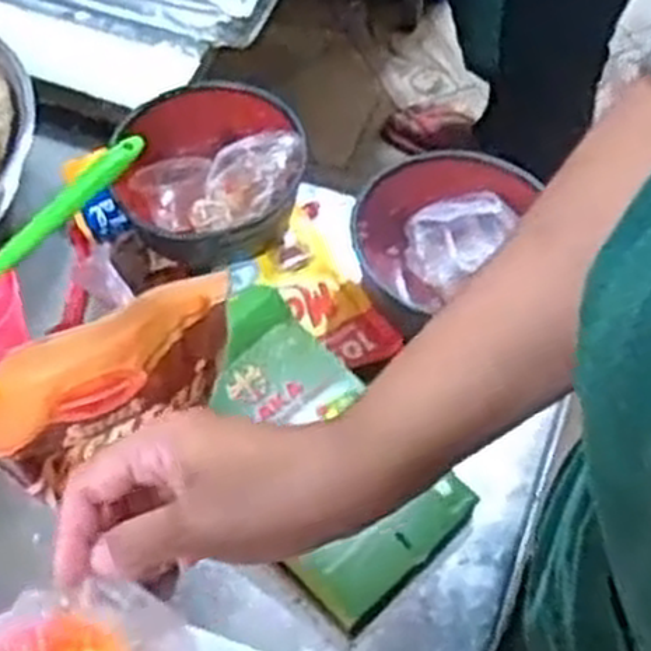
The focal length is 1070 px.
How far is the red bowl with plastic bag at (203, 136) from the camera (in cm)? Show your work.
Opposite edges: (111, 141), (306, 141)
True size ≈ 14.1 cm
Size in the image = 306 - 111 = 195 px
Distance = focal length * true size / size in the image = 1070 * 14.1 / 195 = 77.4 cm
